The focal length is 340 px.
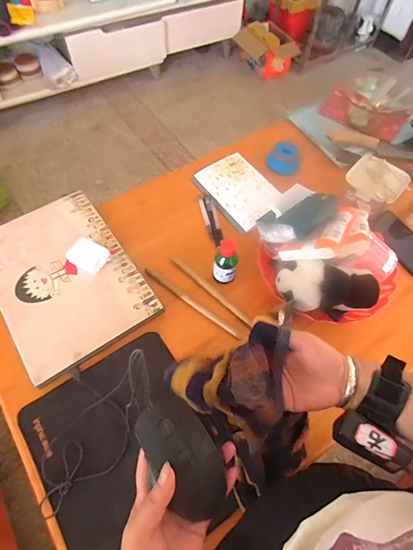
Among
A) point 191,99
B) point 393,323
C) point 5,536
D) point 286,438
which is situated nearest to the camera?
point 286,438

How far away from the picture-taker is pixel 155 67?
2013 millimetres

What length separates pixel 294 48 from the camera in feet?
6.89

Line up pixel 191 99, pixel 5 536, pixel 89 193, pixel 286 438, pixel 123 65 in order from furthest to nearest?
pixel 191 99 > pixel 123 65 > pixel 89 193 > pixel 5 536 > pixel 286 438

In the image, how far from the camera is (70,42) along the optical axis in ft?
5.67

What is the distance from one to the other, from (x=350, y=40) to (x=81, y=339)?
2673mm

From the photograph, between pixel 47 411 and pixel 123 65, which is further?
pixel 123 65

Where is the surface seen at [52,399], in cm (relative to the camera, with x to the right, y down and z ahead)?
(-24.0, 19.3, 52.3)

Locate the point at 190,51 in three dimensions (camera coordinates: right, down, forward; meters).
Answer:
(-0.099, -1.382, 2.079)

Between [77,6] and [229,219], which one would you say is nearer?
[229,219]

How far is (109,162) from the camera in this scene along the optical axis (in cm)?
172.7

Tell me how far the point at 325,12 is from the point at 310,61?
265 mm

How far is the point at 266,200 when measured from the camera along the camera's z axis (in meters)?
0.76

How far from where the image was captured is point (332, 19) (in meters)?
2.11

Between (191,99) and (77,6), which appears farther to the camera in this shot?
(191,99)

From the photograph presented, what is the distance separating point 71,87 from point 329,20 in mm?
1628

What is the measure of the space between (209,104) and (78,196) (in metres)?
1.69

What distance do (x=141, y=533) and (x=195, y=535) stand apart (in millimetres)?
66

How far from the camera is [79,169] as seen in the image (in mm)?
1708

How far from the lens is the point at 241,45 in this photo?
2100 mm

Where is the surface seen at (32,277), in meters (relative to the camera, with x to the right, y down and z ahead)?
(-0.315, 0.005, 0.610)

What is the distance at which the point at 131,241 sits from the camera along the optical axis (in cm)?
71.9

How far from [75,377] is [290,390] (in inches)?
13.36
